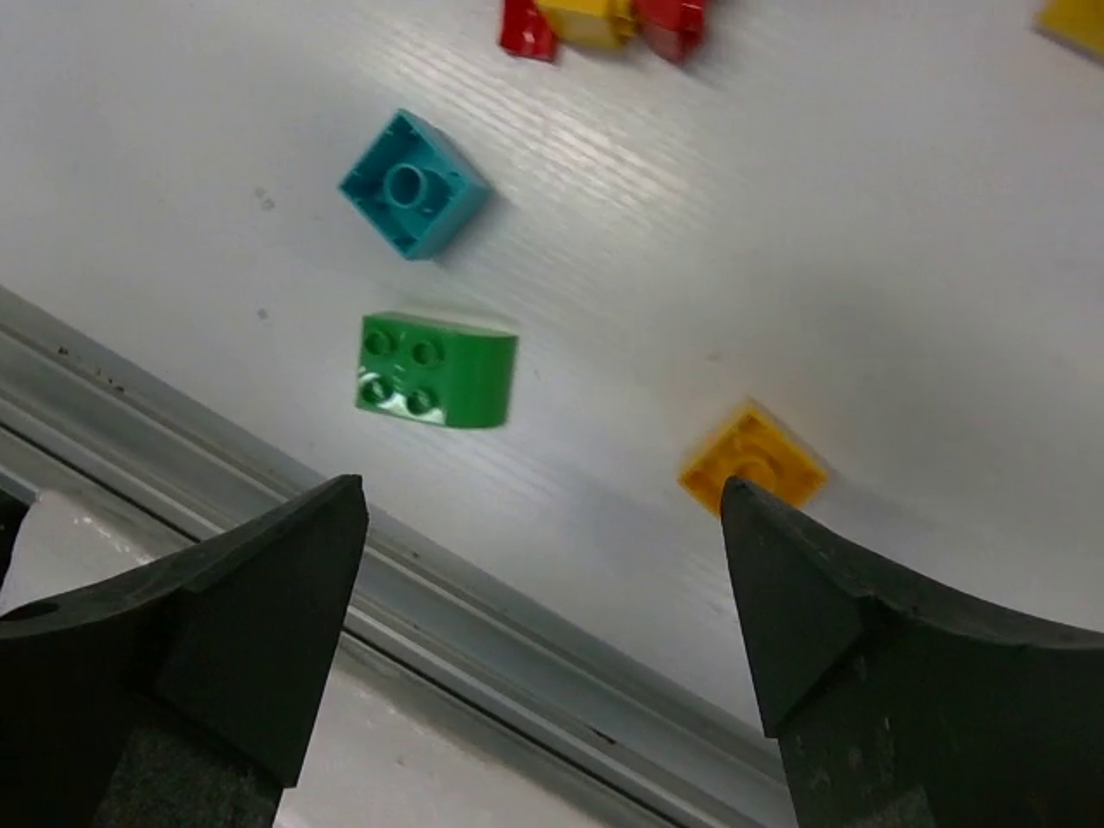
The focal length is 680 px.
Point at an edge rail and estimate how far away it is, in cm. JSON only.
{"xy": [520, 640], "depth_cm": 25.6}
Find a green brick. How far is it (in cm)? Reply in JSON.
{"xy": [435, 370], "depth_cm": 21.4}
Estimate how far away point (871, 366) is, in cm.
20.8
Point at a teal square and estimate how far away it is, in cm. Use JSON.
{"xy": [411, 181], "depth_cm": 20.7}
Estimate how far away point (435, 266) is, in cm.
22.8
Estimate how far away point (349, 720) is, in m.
0.268
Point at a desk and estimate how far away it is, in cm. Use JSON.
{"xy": [828, 226], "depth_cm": 20.2}
